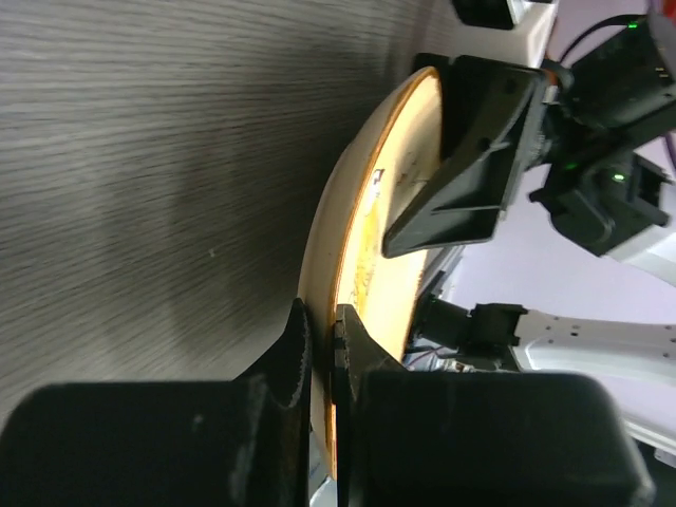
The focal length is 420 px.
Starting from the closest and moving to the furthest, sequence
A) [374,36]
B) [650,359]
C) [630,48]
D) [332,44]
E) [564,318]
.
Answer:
[332,44] → [374,36] → [630,48] → [650,359] → [564,318]

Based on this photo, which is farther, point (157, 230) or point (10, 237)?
point (157, 230)

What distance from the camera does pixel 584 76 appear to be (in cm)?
26.2

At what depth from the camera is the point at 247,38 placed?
139mm

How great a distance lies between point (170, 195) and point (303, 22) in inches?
3.50

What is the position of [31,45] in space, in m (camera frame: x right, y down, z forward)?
(-0.064, -0.044, 0.086)

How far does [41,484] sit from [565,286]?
903 millimetres

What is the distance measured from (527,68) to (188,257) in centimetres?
20.1

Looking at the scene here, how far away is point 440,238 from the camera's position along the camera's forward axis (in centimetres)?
25.3

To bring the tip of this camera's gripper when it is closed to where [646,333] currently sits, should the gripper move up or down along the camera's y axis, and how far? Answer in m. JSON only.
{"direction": "down", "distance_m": 0.065}

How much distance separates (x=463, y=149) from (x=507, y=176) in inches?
1.37

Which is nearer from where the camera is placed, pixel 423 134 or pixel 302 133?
pixel 302 133

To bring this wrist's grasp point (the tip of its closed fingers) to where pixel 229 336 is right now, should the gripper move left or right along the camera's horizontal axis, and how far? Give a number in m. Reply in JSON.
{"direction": "left", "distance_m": 0.047}

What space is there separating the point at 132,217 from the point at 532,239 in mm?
812

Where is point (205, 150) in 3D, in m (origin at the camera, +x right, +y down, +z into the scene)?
(-0.045, -0.035, 0.139)

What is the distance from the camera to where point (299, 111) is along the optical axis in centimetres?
18.0

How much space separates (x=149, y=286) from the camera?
0.447 ft

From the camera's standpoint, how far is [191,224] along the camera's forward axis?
14.5 centimetres

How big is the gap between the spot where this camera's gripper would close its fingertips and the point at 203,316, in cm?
5.5

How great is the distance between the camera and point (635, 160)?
321mm

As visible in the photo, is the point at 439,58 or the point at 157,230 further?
the point at 439,58

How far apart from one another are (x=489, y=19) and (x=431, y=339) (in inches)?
16.53

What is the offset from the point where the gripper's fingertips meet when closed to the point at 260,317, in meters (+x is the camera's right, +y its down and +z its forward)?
(-0.036, 0.013, 0.059)

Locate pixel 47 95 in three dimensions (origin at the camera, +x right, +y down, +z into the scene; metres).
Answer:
(-0.065, -0.036, 0.091)

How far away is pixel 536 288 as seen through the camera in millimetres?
832

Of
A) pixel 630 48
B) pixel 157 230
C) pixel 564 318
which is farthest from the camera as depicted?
pixel 564 318

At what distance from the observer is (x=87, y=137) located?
0.102m
